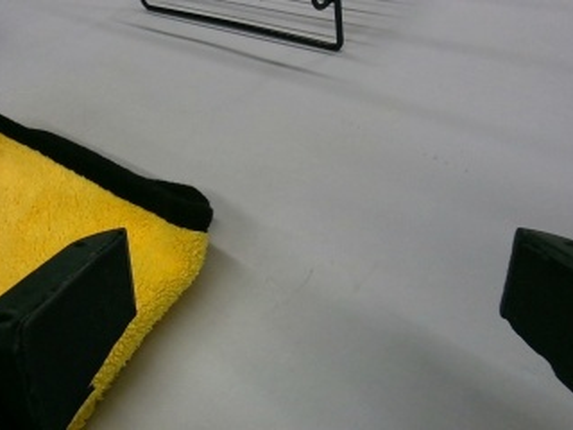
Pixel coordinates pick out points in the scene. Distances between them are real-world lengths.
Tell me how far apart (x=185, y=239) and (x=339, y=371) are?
0.252ft

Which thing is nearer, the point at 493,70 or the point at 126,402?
the point at 126,402

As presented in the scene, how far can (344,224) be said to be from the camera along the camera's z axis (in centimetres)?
16.4

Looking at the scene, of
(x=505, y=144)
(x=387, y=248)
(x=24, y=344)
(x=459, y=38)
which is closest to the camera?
(x=24, y=344)

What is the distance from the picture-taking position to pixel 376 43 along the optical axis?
0.796 ft

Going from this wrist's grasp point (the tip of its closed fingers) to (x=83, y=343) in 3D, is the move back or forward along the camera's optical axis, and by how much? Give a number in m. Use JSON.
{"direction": "back", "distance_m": 0.041}

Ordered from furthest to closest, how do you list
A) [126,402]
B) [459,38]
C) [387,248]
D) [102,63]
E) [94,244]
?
1. [102,63]
2. [459,38]
3. [387,248]
4. [126,402]
5. [94,244]

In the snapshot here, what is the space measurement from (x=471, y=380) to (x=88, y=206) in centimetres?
16.7

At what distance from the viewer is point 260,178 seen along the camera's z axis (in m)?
0.19

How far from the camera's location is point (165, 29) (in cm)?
30.4

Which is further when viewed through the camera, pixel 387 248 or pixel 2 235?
pixel 2 235

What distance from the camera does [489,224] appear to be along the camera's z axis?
153mm

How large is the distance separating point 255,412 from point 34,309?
86 mm

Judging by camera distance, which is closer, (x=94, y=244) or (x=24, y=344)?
(x=24, y=344)

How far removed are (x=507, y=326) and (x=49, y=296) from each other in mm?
132

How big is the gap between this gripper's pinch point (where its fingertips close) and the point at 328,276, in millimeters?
43

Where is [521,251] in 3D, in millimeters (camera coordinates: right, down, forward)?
(50, 8, 83)

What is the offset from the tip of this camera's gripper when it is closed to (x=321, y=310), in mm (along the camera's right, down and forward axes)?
(6, 29, 30)

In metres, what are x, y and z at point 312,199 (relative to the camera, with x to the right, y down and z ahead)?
(0.012, -0.007, 0.175)

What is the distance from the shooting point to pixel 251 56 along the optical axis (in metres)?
0.26

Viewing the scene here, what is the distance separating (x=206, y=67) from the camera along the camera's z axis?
0.852 ft

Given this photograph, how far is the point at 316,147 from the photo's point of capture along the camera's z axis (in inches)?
7.68

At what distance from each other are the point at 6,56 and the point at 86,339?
36.1 centimetres

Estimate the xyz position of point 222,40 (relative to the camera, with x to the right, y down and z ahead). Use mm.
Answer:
(-46, -126, 278)

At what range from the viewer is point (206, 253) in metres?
0.17

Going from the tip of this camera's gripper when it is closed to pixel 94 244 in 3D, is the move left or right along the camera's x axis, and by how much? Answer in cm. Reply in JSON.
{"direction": "left", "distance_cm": 4.8}

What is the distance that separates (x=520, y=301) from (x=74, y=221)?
17.3 centimetres
